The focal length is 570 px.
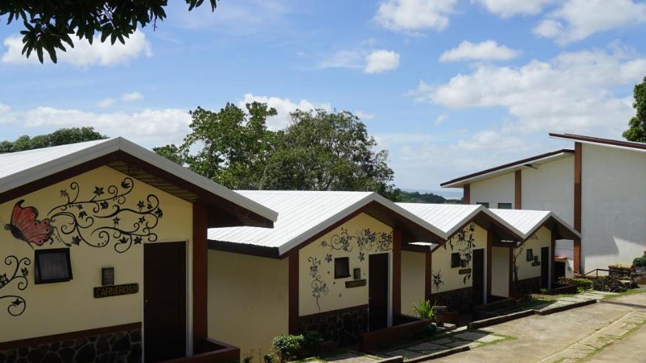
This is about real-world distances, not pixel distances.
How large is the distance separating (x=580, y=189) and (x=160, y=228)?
2671 cm

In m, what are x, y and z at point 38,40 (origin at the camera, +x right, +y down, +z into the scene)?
(-2.64, -1.31, 5.24)

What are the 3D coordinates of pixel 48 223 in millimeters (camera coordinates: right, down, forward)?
(-4195, 651, 8546)

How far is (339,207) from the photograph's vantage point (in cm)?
1339

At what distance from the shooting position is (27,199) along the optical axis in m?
8.36

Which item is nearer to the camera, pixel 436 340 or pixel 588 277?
pixel 436 340

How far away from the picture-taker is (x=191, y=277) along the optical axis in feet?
33.3

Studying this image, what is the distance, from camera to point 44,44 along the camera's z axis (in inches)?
205

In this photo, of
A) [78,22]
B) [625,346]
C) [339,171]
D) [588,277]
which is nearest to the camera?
[78,22]

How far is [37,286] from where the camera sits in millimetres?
8444

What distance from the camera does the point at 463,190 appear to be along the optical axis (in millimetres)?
36346

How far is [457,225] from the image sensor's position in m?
17.3

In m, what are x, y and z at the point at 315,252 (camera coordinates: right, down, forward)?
(-0.19, 1.69, 13.24)

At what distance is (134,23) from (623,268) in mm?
26285

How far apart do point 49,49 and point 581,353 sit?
1184 cm

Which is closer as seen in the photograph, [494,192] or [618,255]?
[618,255]

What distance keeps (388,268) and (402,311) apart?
218cm

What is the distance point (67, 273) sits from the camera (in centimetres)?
870

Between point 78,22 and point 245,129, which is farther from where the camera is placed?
point 245,129

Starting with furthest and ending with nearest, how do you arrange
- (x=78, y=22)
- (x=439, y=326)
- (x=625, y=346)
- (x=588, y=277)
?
(x=588, y=277), (x=439, y=326), (x=625, y=346), (x=78, y=22)

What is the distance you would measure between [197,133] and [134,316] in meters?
27.2

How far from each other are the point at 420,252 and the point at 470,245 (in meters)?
2.82

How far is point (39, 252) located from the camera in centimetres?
848
